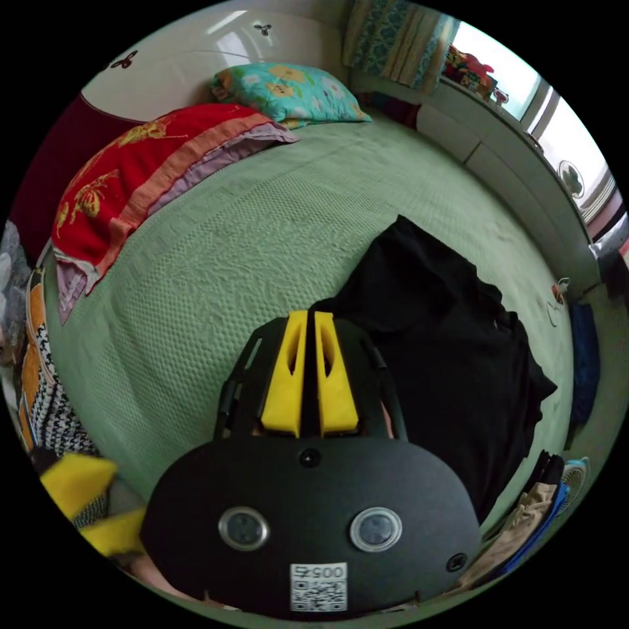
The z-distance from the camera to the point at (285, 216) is 258 mm.
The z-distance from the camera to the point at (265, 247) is 232 mm.
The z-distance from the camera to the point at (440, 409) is 184 mm.
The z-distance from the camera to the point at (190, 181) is 259 mm.
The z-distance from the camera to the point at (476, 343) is 216 mm.
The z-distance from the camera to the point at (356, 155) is 372 mm.
